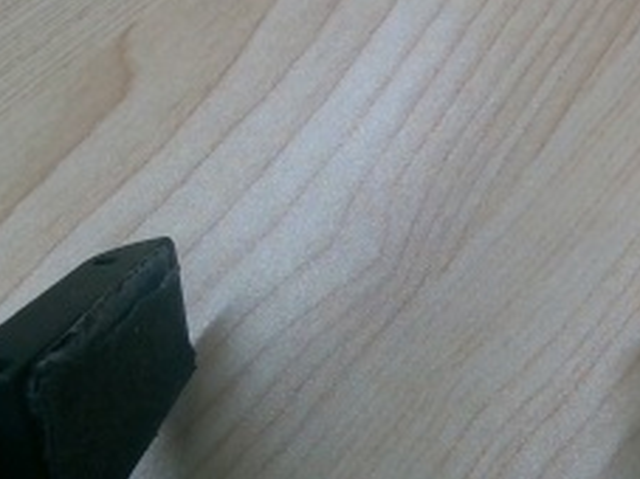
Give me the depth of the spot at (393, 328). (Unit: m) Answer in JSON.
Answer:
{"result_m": 0.104}
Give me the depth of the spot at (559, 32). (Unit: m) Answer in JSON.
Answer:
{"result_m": 0.128}
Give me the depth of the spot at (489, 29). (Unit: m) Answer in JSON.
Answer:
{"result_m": 0.131}
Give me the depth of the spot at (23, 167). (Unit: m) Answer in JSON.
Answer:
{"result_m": 0.125}
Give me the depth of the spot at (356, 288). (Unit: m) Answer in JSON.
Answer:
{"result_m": 0.106}
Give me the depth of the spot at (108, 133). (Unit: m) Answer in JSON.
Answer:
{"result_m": 0.127}
